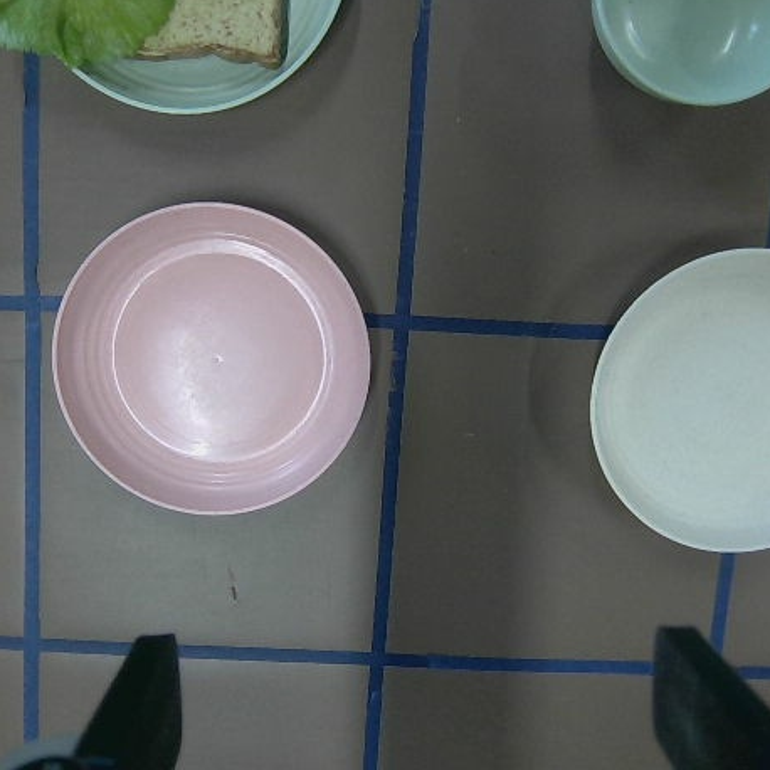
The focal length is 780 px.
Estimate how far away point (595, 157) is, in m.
0.506
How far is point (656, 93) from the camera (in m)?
0.467
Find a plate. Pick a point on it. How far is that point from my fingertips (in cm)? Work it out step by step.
Where the fingertips would meet: pixel (411, 649), depth ≈ 16.0 cm
Plate: pixel (737, 409), depth ≈ 52.8 cm
Ahead = object depth - fingertip depth = 52.8 - 16.0 = 36.8 cm
Right of the fingertips ≈ 24.9 cm
Down from the fingertips ≈ -3.1 cm
Total distance = sqrt(ahead^2 + right^2 + down^2) = sqrt(36.8^2 + 24.9^2 + (-3.1)^2) = 44.5 cm
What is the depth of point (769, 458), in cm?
53.3
